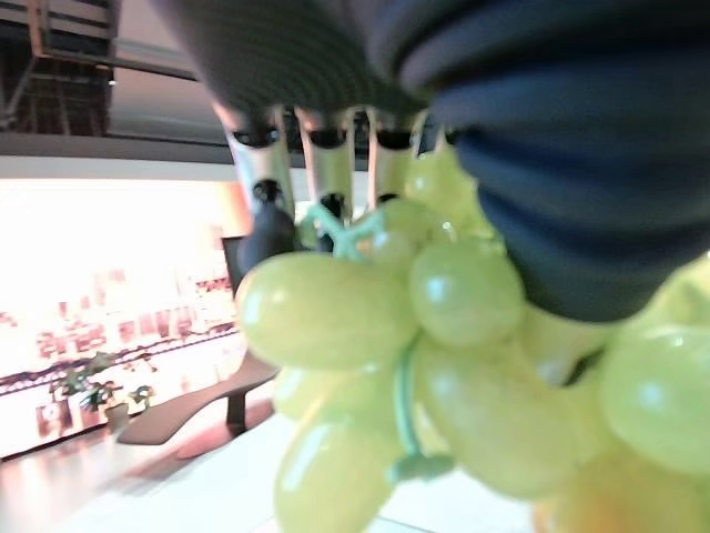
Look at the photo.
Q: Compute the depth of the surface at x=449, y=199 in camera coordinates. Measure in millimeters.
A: approximately 97mm
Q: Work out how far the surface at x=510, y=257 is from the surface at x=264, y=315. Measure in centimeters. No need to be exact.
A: approximately 5cm
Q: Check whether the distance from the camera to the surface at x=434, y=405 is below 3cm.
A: no
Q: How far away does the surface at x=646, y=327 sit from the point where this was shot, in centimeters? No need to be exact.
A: approximately 7cm
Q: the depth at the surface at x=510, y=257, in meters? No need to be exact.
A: approximately 0.06m
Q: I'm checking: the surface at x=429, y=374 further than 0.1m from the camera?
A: no
